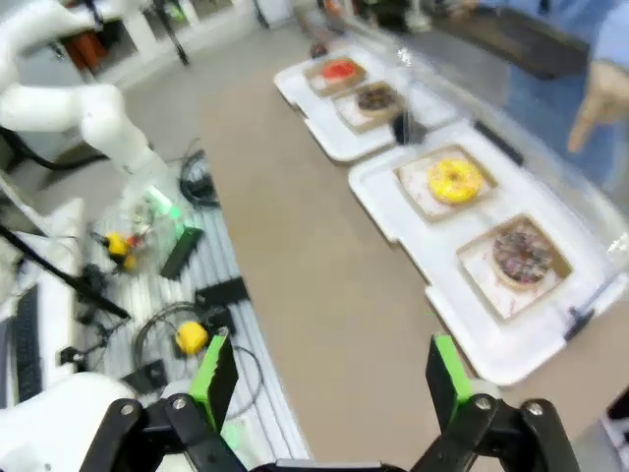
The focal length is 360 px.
<question>Let me know the depth of the surface at (x=39, y=111).
[1] 1781 millimeters [2] 3010 millimeters [3] 624 millimeters [4] 1054 millimeters</question>
<answer>[3] 624 millimeters</answer>
<question>The surface at (x=280, y=450): more than 400 millimeters from the lens or not?
[1] Yes [2] No</question>
<answer>[1] Yes</answer>
<question>Camera-to-surface at (x=400, y=266) range?
[1] 327 millimeters [2] 541 millimeters [3] 198 millimeters</question>
<answer>[2] 541 millimeters</answer>
<question>Which is nearest the camera out of the surface at (x=320, y=422) and the surface at (x=153, y=227)?
[1] the surface at (x=320, y=422) [2] the surface at (x=153, y=227)</question>
<answer>[1] the surface at (x=320, y=422)</answer>
<question>Say which is nearer to the lens: the surface at (x=59, y=157) or the surface at (x=295, y=360).
[1] the surface at (x=295, y=360) [2] the surface at (x=59, y=157)</question>
<answer>[1] the surface at (x=295, y=360)</answer>
<question>The surface at (x=295, y=360) and the surface at (x=39, y=111): distance?
[1] 1146 millimeters [2] 565 millimeters [3] 804 millimeters</question>
<answer>[3] 804 millimeters</answer>
